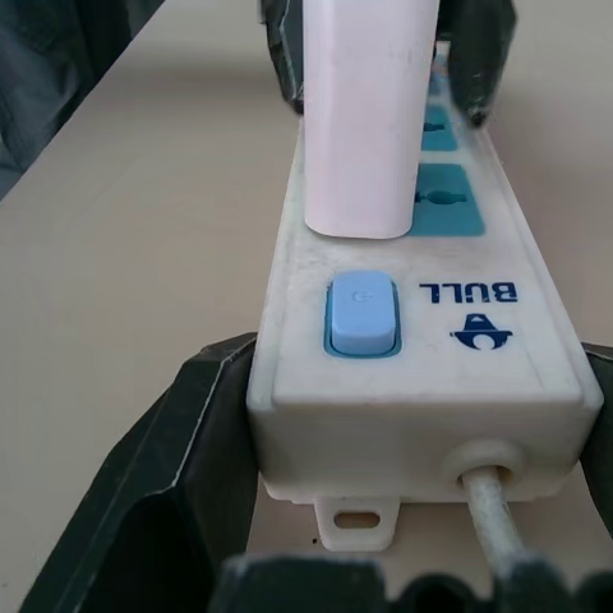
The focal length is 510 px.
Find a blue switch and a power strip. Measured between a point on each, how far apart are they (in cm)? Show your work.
Blue switch: at (363, 325), depth ≈ 8.2 cm
Power strip: at (474, 377), depth ≈ 7.9 cm
Difference across the image ≈ 1.9 cm
Depth difference = 8.2 − 7.9 = 0.3 cm
Straight-line distance = √(difference across the image² + depth difference²) = √(1.9² + 0.3²) = 1.9 cm
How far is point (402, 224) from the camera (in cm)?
10.2
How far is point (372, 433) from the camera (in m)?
0.079
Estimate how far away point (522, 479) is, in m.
0.086
